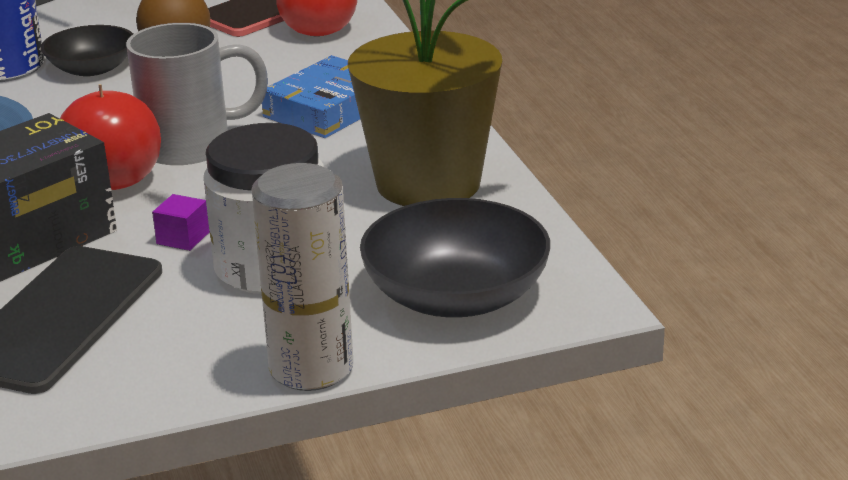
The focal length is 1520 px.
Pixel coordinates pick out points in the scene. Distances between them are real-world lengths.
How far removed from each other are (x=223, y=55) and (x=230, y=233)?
24.0 cm

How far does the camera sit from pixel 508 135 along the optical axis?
2.816 metres

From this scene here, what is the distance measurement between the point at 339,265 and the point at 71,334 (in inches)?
7.89

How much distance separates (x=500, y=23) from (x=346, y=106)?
6.870 ft

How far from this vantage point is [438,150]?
1.093 metres

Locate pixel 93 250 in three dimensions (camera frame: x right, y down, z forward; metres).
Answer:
(-0.233, 0.007, 1.070)

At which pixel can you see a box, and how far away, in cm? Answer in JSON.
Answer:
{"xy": [314, 98], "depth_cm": 123.9}

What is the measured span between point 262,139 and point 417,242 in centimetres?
13.0

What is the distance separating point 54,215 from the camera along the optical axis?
106.4 cm

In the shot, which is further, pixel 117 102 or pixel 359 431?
pixel 359 431

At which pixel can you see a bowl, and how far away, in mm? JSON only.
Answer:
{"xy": [455, 255], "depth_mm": 1053}

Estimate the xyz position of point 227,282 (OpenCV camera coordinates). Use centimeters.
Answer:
(-13.3, 2.9, 102.9)

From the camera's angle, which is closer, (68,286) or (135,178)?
(68,286)

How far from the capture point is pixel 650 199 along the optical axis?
2.588 m

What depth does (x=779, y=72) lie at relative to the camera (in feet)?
9.931

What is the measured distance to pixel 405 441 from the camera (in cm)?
202.7

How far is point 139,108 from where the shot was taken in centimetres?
114.1

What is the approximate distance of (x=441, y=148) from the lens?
3.584 feet

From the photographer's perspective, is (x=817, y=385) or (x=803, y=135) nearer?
(x=817, y=385)
